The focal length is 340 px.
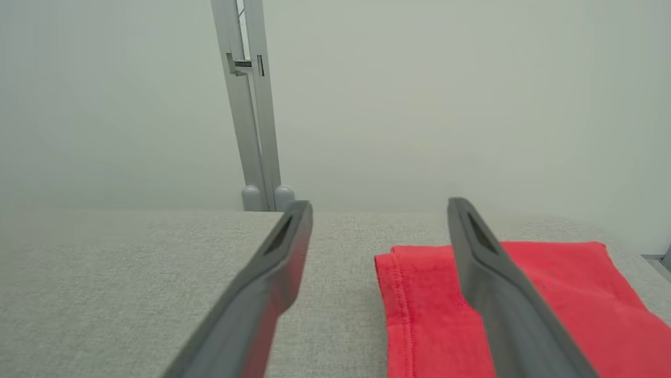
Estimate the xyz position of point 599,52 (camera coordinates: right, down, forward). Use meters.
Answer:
(0.465, -0.241, 0.545)

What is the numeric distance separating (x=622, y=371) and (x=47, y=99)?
0.906m

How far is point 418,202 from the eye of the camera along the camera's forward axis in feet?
2.381

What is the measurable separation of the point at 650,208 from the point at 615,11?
465mm

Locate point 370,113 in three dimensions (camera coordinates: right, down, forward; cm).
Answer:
(6.6, -14.3, 63.4)

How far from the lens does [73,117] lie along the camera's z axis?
0.681m

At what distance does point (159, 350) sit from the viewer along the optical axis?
26.0cm

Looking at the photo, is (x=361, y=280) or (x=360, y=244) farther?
(x=360, y=244)

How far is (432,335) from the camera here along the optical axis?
0.756ft

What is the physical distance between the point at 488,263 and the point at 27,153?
3.091 feet

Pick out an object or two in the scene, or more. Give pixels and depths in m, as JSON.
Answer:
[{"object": "garment", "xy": [610, 332], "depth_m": 0.207}]

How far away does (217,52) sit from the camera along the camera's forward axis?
1.971 ft

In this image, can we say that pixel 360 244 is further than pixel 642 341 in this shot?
Yes

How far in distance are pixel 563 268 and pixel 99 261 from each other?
0.424 metres

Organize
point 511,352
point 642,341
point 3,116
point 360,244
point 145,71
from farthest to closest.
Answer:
point 3,116 > point 145,71 > point 360,244 > point 642,341 > point 511,352

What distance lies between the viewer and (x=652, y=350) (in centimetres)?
19.7

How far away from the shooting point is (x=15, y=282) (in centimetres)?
32.3

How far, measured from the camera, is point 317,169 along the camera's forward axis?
704 millimetres
